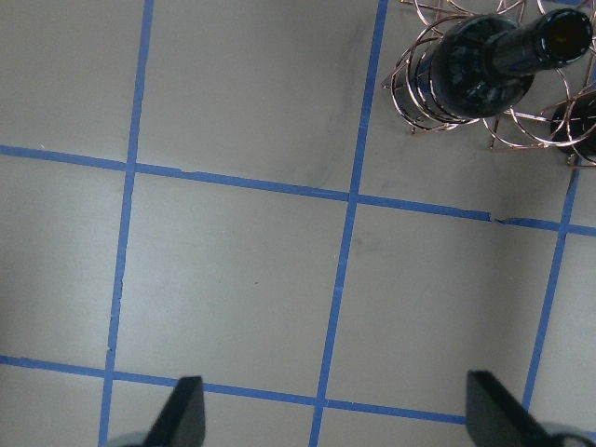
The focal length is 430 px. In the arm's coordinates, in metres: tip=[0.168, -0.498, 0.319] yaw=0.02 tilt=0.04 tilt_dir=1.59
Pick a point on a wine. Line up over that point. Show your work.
Wine: at (477, 72)
Spot straight below the gripper: (311, 260)
Error right in the picture ≈ 0.109 m
Error up in the picture ≈ 0.152 m
Picture right, in the arm's axes = (cos(yaw), sin(yaw)) = (cos(0.02), sin(0.02)) = (1.000, 0.020)
Picture up, in the arm's axes = (-sin(yaw), cos(yaw)) = (-0.020, 1.000)
Move = error right × picture right + error up × picture up = 0.109 × (1.000, 0.020) + 0.152 × (-0.020, 1.000) = (0.106, 0.154) m
New position = tip + move = (0.168, -0.498) + (0.106, 0.154) = (0.274, -0.344) m
Length of the move = √(0.106² + 0.154²) = 0.187 m
Already lined up (within 0.02 m)? 0.187 ≥ 0.02, so no
